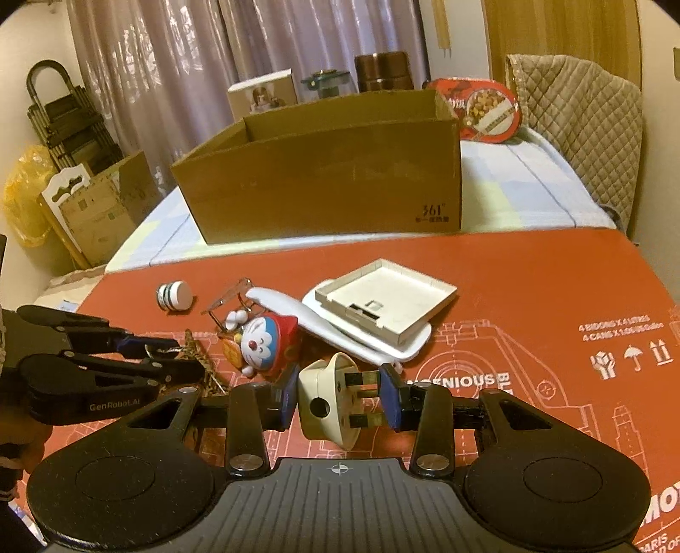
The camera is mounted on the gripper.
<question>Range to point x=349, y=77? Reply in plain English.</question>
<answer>The z-distance from the camera to point x=349, y=77 is 52.9 cm.</answer>
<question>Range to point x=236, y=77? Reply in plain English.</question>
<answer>The z-distance from the camera to point x=236, y=77 is 121.3 cm.</answer>
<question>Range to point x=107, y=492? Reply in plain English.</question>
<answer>The z-distance from the camera to point x=107, y=492 is 3.9 cm.</answer>
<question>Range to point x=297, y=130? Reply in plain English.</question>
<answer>The z-distance from the camera to point x=297, y=130 is 47.8 cm.</answer>
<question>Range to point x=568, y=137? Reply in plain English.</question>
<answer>The z-distance from the camera to point x=568, y=137 is 52.3 cm.</answer>
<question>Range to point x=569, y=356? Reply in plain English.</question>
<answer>The z-distance from the camera to point x=569, y=356 is 19.5 cm.</answer>
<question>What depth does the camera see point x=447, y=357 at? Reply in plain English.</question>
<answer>Measured from the camera, point x=447, y=357 is 22.4 cm away.</answer>
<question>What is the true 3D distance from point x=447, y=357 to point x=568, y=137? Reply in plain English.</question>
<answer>The segment joining point x=447, y=357 and point x=568, y=137 has a length of 67.1 cm.</answer>
